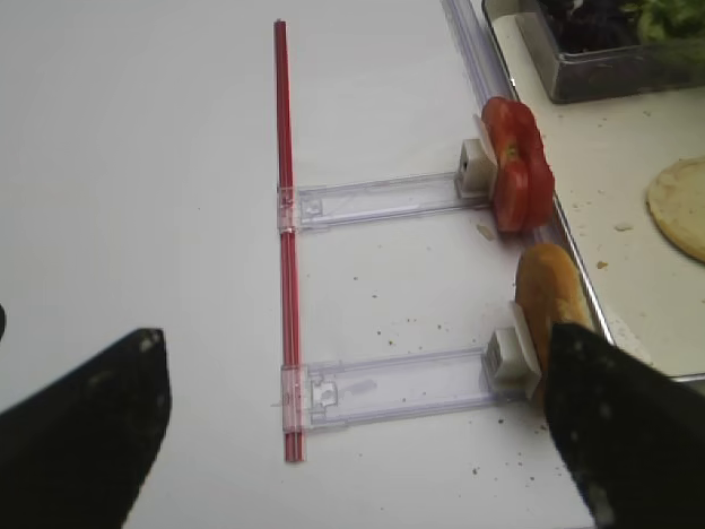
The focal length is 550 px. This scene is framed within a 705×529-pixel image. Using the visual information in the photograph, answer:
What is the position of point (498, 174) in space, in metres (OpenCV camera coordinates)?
(0.093, -0.057, 0.351)

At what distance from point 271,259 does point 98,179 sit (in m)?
0.16

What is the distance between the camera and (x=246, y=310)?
14.26 inches

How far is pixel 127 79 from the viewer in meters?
0.48

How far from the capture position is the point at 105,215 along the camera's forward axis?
1.338 feet

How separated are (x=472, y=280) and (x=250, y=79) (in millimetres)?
264

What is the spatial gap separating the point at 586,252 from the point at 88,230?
347 mm

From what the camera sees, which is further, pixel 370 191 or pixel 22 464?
pixel 370 191

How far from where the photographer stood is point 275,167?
0.42 meters

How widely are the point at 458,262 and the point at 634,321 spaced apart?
4.34 inches

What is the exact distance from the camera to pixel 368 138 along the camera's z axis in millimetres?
434

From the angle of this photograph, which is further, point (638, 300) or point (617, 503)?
point (638, 300)

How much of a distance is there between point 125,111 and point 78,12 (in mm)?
156

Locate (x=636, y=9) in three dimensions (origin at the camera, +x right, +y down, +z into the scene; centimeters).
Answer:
(22.1, -19.8, 42.3)

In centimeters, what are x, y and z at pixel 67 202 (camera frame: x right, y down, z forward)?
(-21.4, -4.6, 41.7)

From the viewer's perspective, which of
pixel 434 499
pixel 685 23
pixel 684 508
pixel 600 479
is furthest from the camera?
pixel 685 23

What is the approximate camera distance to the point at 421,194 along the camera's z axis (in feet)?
1.32

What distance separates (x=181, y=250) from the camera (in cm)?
38.8

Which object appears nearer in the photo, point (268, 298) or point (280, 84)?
point (268, 298)

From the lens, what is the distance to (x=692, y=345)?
12.93 inches

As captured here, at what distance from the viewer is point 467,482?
30.2 cm

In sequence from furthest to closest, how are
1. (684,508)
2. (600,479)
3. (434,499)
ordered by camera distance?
(434,499) > (600,479) > (684,508)

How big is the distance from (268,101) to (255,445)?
27.8 cm
